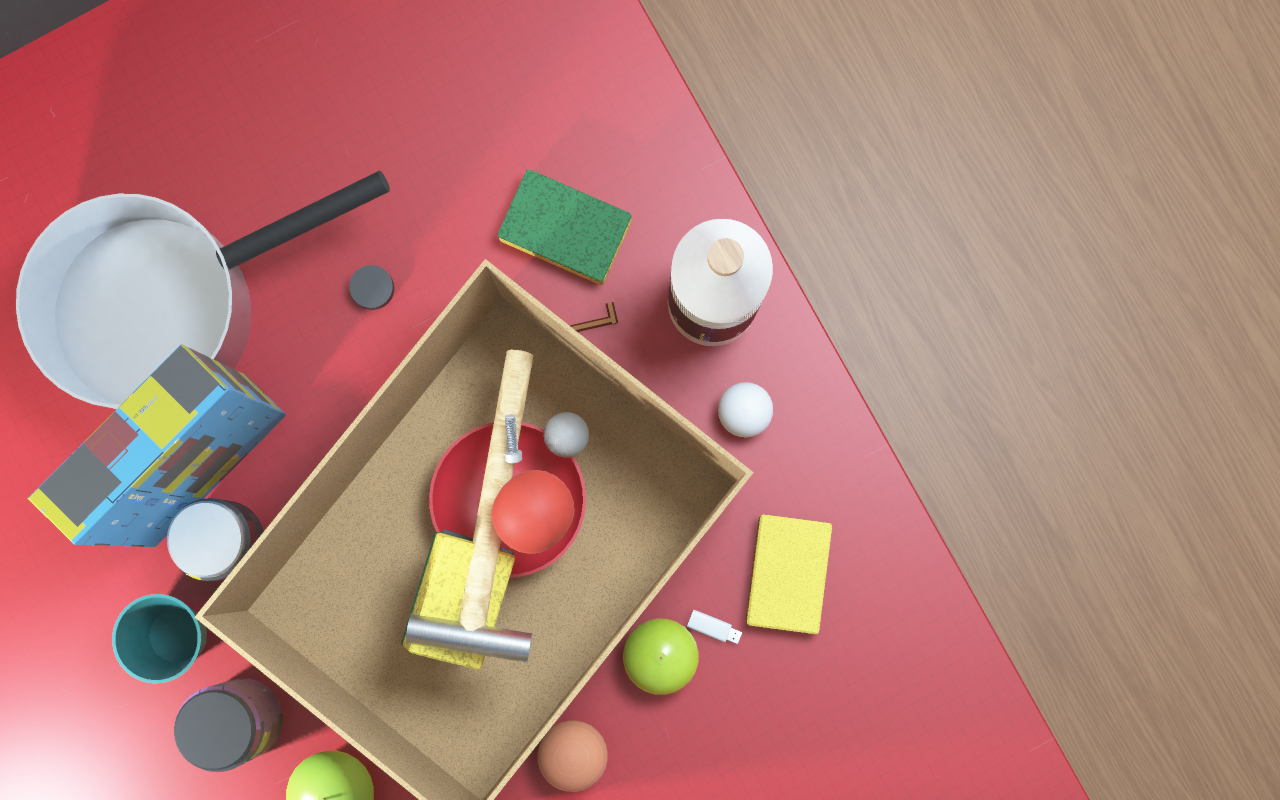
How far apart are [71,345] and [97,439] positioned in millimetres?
333

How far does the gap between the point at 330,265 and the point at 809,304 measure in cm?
47.1

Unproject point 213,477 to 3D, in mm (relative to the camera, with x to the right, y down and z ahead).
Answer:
(-405, 74, 2018)

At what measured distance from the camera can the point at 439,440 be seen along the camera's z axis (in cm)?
206.6

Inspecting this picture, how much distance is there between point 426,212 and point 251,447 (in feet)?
0.937

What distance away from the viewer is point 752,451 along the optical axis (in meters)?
2.068

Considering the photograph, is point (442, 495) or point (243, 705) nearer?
point (243, 705)

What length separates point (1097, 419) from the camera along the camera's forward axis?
2.822m

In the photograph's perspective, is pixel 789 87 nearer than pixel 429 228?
No

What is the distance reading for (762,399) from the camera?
202.6 cm

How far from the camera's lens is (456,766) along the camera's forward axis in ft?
6.699

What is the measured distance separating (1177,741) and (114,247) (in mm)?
1534

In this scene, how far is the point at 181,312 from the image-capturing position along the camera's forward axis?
2.074m

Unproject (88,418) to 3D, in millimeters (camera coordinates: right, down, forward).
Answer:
(-537, 18, 2070)

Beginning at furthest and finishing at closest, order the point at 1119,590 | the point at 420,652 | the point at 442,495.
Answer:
the point at 1119,590, the point at 442,495, the point at 420,652

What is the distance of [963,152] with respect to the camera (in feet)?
9.348

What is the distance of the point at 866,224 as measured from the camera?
111.87 inches
